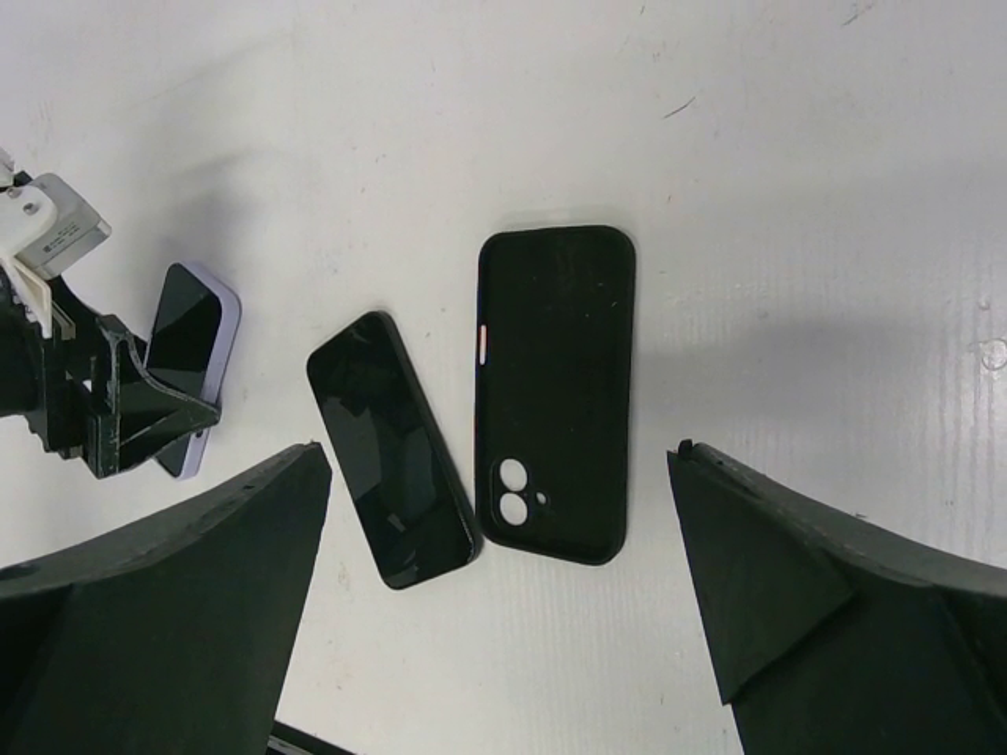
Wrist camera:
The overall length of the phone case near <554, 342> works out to 15.1 centimeters.
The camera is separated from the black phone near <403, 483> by 33.2 centimeters.
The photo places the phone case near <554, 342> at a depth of 28.1 centimeters.
